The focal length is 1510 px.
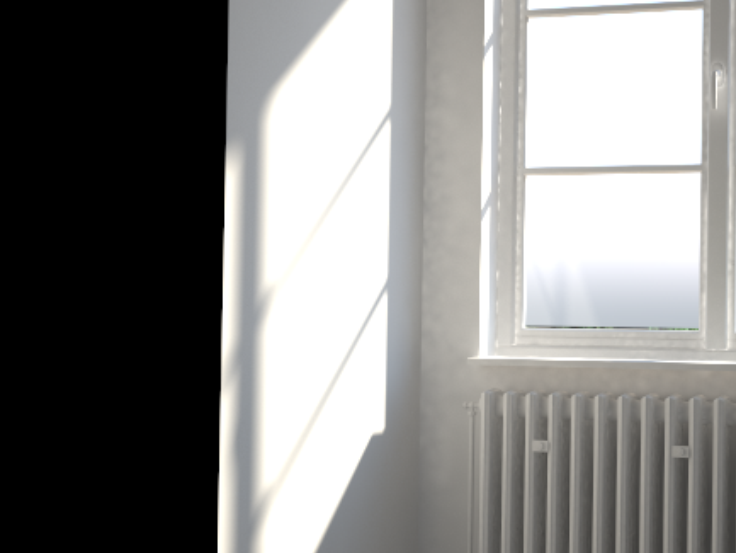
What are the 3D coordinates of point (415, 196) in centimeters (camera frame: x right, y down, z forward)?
(14, -23, 427)

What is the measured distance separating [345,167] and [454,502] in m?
1.05

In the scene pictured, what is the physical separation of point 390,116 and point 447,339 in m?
0.66

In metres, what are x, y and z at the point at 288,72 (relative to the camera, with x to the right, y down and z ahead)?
(-0.18, -0.47, 3.53)

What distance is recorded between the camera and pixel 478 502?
166 inches

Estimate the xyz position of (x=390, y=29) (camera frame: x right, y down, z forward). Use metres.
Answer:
(0.06, -0.67, 4.09)

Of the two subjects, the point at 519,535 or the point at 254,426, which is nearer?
the point at 254,426

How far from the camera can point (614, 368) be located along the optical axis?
13.4 feet

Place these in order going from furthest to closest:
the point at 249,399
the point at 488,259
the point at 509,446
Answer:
the point at 488,259 > the point at 509,446 > the point at 249,399

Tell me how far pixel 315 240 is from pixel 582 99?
1.09 metres

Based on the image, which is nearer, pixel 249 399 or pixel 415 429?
pixel 249 399

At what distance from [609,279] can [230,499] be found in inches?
58.6

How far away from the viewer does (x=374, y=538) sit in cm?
401

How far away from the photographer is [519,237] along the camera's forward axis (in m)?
4.39

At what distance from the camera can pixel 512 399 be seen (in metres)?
4.04

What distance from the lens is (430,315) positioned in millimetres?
4304

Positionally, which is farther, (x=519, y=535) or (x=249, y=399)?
(x=519, y=535)

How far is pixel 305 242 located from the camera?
11.9 feet

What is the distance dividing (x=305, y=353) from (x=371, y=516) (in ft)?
1.98

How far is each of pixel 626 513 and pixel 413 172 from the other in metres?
1.12

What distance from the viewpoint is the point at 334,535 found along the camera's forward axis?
12.4 feet

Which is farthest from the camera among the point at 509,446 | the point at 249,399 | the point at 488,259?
the point at 488,259

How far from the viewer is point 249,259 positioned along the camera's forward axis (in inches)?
132
